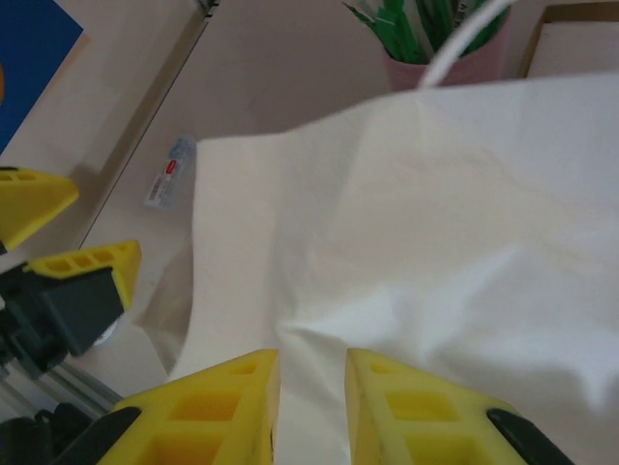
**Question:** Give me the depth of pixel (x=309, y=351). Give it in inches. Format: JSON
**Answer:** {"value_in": 5.4}

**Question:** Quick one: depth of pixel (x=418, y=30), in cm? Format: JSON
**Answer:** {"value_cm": 30.2}

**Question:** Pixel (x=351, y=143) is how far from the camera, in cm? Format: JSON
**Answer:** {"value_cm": 14.0}

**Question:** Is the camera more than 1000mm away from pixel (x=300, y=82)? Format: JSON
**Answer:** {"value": false}

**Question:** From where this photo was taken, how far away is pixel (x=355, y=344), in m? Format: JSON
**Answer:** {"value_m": 0.132}

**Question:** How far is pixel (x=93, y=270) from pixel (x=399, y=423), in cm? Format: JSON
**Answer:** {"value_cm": 19.0}

